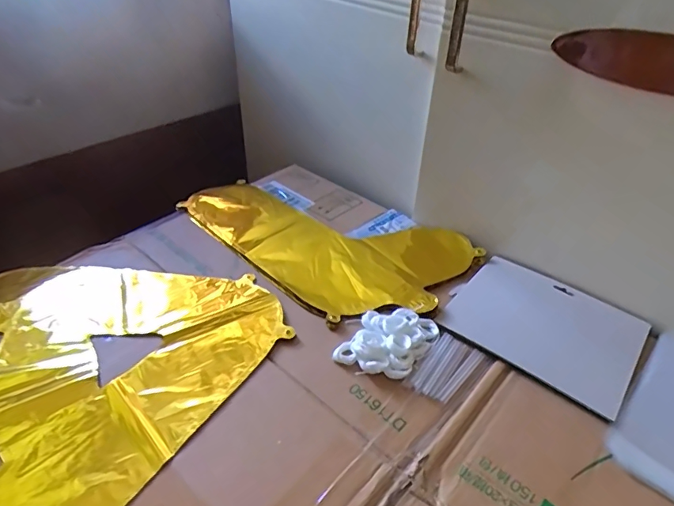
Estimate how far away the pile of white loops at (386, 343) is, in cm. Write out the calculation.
Edges: (332, 359), (438, 328)
True span ≈ 11.6 cm
Apparent span = √((438 − 332)² + (359 − 328)²) = 110 px
Focal length ≈ 470 px
Depth = focal length × true span / apparent span = 470 × 11.6 / 110 = 49.6 cm
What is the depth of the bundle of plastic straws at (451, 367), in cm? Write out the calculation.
Edges: (465, 343), (425, 395)
True span ≈ 6.7 cm
Apparent span = √((465 − 425)² + (395 − 343)²) = 66 px
Depth = focal length × true span / apparent span = 470 × 6.7 / 66 = 47.7 cm
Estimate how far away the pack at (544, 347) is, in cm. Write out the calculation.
Edges: (464, 284), (631, 379)
True span ≈ 22.1 cm
Apparent span = √((631 − 464)² + (379 − 284)²) = 192 px
Depth = focal length × true span / apparent span = 470 × 22.1 / 192 = 54.1 cm
